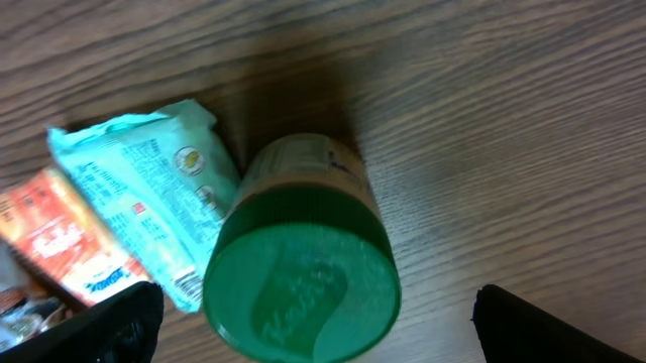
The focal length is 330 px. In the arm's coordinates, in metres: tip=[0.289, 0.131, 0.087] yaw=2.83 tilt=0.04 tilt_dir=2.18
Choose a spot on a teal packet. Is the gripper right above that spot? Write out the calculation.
Teal packet: at (139, 190)
Spot straight below the gripper: (318, 278)
Offset right in the picture ≈ -0.082 m
Offset up in the picture ≈ 0.003 m
Picture right, in the arm's axes = (cos(yaw), sin(yaw)) = (cos(2.83), sin(2.83)) = (-0.952, 0.307)
Picture up, in the arm's axes = (-sin(yaw), cos(yaw)) = (-0.307, -0.952)
Move = offset right · picture right + offset up · picture up = -0.082 · (-0.952, 0.307) + 0.003 · (-0.307, -0.952) = (0.077, -0.028) m
Goal = tip + move = (0.289, 0.131) + (0.077, -0.028) = (0.366, 0.103) m
Distance to move = √(0.077² + (-0.028)²) = 0.082 m
Lined up (within 0.02 m)? 0.082 ≥ 0.02, so no
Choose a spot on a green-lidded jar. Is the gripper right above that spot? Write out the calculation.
Green-lidded jar: at (301, 290)
Spot straight below the gripper: (318, 278)
Offset right in the picture ≈ -0.006 m
Offset up in the picture ≈ -0.005 m
Picture right, in the arm's axes = (cos(yaw), sin(yaw)) = (cos(2.83), sin(2.83)) = (-0.952, 0.307)
Picture up, in the arm's axes = (-sin(yaw), cos(yaw)) = (-0.307, -0.952)
Move = offset right · picture right + offset up · picture up = -0.006 · (-0.952, 0.307) + (-0.005) · (-0.307, -0.952) = (0.007, 0.003) m
Goal = tip + move = (0.289, 0.131) + (0.007, 0.003) = (0.296, 0.134) m
Distance to move = √(0.007² + 0.003²) = 0.008 m
Lined up (within 0.02 m)? 0.008 < 0.02, so yes
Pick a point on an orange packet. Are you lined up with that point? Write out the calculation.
Orange packet: at (48, 240)
Spot straight below the gripper: (318, 278)
Offset right in the picture ≈ -0.134 m
Offset up in the picture ≈ -0.026 m (measured parallel to the ground, though from here the point appears above the landing spot)
Picture right, in the arm's axes = (cos(yaw), sin(yaw)) = (cos(2.83), sin(2.83)) = (-0.952, 0.307)
Picture up, in the arm's axes = (-sin(yaw), cos(yaw)) = (-0.307, -0.952)
Move = offset right · picture right + offset up · picture up = -0.134 · (-0.952, 0.307) + (-0.026) · (-0.307, -0.952) = (0.136, -0.016) m
Goal = tip + move = (0.289, 0.131) + (0.136, -0.016) = (0.425, 0.115) m
Distance to move = √(0.136² + (-0.016)²) = 0.137 m
Lined up (within 0.02 m)? 0.137 ≥ 0.02, so no
